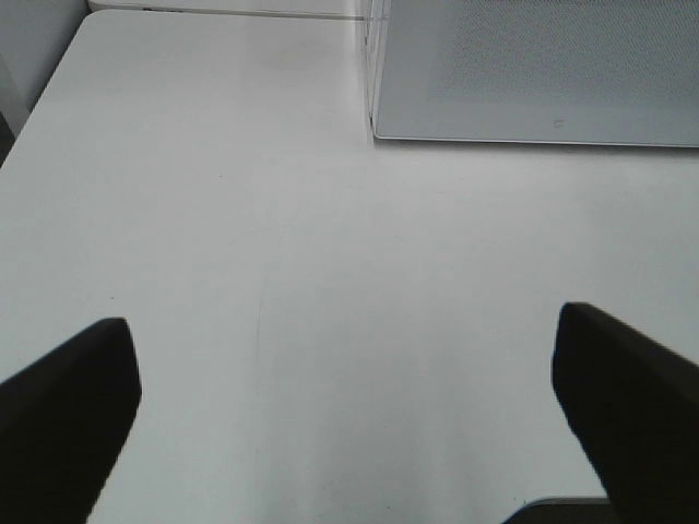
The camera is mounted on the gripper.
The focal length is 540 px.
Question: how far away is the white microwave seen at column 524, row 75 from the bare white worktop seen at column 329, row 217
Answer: Around 20.9 cm.

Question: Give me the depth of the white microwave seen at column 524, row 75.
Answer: Around 47.0 cm.

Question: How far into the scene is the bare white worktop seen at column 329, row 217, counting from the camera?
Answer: Around 47.4 cm.

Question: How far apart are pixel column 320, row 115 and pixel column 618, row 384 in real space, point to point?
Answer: Around 49.5 cm.

